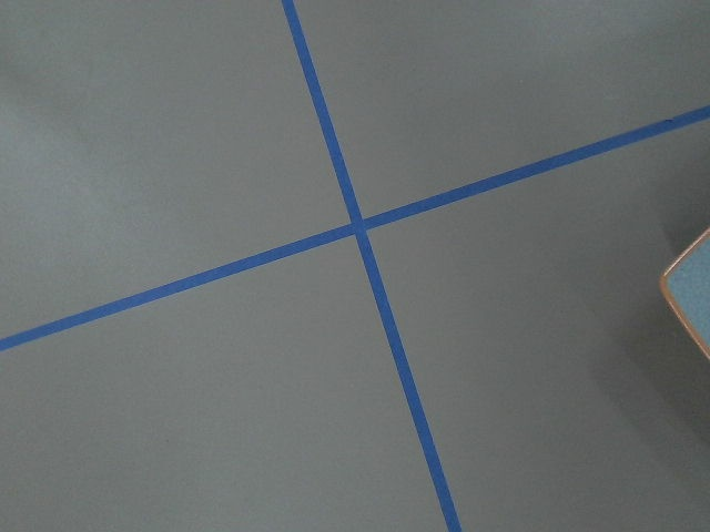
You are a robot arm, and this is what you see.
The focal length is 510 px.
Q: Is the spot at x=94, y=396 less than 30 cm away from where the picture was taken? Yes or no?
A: no
